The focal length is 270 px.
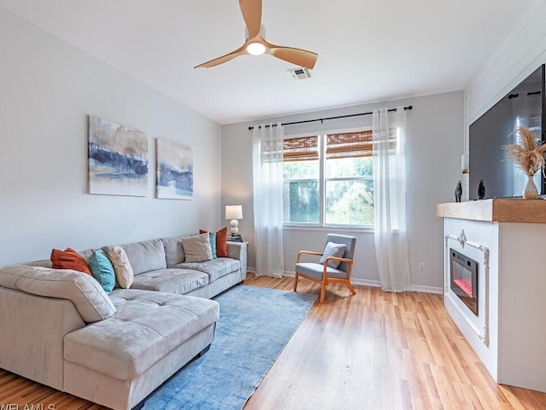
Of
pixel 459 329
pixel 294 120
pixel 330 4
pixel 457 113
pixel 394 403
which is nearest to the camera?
pixel 394 403

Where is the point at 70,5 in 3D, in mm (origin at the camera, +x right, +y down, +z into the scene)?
(-1602, -1579, 2147)

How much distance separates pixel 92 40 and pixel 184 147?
1.82 metres

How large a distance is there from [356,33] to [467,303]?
266 cm

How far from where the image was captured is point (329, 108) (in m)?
4.42

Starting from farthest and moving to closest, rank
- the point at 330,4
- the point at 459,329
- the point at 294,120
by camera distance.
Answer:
the point at 294,120, the point at 459,329, the point at 330,4

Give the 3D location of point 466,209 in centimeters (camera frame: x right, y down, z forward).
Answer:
(168, 4, 232)

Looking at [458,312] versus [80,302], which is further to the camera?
[458,312]

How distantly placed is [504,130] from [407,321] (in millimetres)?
2027

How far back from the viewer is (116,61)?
119 inches

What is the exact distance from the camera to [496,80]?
2.72 meters

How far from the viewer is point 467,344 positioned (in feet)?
7.68

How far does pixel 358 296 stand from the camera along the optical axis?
3.63 meters

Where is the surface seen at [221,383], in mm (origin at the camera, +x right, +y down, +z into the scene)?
(-348, 1210, 1830)

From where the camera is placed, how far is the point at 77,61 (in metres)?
2.75

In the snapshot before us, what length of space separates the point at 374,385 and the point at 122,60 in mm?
3844

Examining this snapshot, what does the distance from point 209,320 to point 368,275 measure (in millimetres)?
2862

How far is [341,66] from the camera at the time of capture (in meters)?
3.06

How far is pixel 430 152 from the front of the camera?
3.83 meters

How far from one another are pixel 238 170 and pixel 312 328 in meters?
3.23

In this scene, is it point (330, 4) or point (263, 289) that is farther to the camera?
point (263, 289)

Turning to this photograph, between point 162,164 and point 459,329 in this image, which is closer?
point 459,329

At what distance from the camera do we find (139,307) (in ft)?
6.68
